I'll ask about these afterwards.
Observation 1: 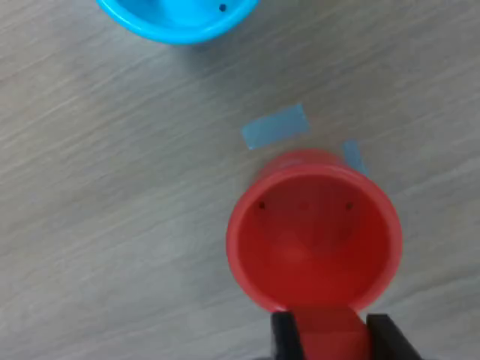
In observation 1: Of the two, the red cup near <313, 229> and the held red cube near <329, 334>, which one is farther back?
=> It would be the red cup.
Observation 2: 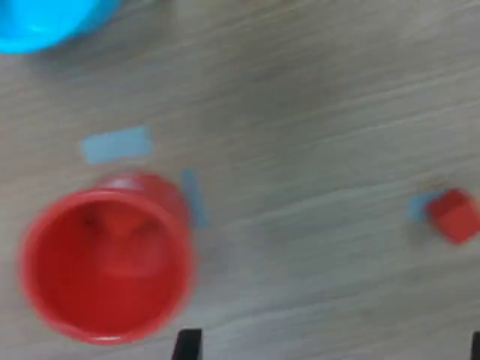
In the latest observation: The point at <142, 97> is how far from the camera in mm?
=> Somewhere near 298 mm.
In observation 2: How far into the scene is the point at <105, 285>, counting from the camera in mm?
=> The camera is 314 mm from the point at <105, 285>.
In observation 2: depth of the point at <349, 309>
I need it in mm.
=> Close to 347 mm.
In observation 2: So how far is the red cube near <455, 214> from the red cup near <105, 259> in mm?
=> About 237 mm, straight-line.
